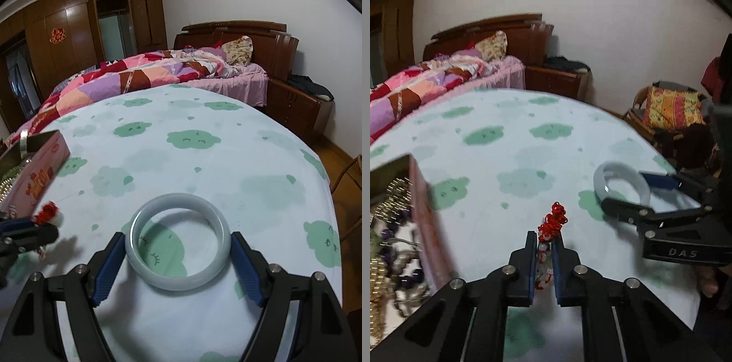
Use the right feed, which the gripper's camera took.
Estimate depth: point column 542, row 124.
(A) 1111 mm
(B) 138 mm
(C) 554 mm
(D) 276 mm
D
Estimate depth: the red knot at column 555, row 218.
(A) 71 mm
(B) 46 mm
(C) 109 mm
C
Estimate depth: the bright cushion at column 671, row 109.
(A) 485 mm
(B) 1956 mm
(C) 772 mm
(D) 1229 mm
C
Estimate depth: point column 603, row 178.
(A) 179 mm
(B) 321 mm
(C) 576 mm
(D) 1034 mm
A
